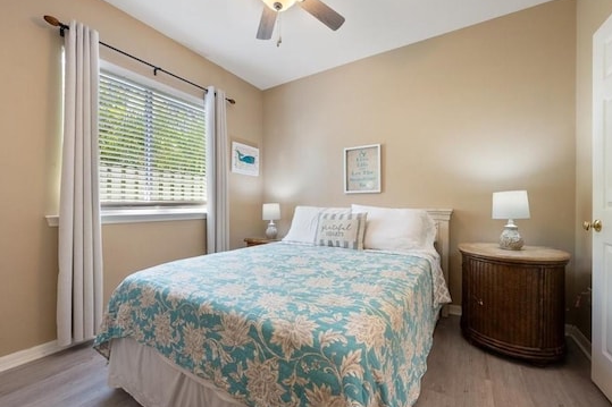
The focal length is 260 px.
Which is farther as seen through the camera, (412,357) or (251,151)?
(251,151)

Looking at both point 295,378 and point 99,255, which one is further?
point 99,255

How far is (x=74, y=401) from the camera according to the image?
57.2 inches

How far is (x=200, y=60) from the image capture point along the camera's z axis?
3022 millimetres

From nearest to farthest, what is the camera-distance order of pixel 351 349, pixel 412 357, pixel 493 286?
pixel 351 349, pixel 412 357, pixel 493 286

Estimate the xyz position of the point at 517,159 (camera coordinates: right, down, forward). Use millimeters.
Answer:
(1838, -382, 2203)

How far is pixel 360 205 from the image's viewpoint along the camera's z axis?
2.90 meters

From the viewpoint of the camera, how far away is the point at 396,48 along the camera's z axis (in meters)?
2.78

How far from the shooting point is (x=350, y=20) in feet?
7.83

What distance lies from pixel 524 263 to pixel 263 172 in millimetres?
3111

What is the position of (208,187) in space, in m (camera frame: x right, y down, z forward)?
(-1.09, -0.17, 3.01)

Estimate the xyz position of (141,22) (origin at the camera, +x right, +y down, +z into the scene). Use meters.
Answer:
(-1.50, -1.66, 2.51)

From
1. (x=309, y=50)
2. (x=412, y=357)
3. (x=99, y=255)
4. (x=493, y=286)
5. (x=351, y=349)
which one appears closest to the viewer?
(x=351, y=349)

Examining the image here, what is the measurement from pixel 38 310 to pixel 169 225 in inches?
42.7

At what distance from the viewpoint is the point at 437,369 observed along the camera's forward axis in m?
1.64

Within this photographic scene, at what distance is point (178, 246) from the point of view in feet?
9.15

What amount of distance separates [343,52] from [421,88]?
0.94m

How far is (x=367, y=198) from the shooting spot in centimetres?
297

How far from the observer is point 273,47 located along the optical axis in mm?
2815

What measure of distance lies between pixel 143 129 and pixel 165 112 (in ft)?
1.01

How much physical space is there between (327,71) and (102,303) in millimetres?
3275

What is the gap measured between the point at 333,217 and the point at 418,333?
130 cm

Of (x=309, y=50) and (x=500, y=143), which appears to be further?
(x=309, y=50)
